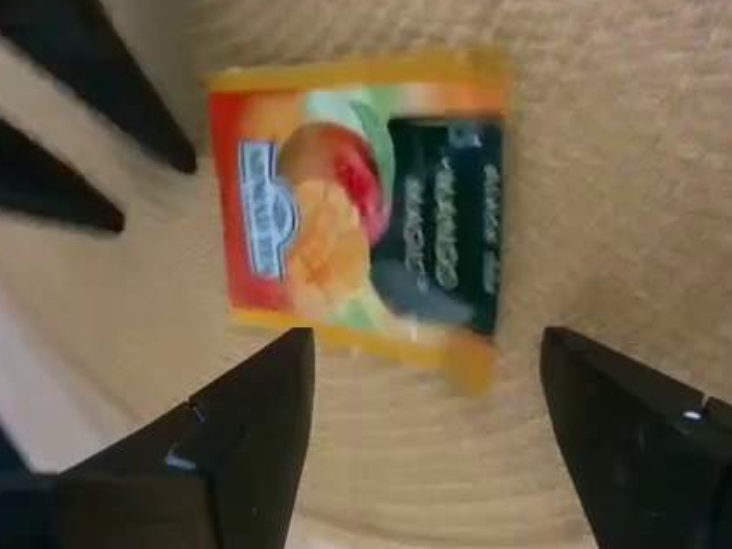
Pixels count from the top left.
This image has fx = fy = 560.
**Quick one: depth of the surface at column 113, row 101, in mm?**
125 mm

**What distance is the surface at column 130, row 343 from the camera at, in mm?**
200 mm

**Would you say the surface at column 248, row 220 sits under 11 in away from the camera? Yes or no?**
Yes

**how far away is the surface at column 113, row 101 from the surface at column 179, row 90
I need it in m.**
0.03 m

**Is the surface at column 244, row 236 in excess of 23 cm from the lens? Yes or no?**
No

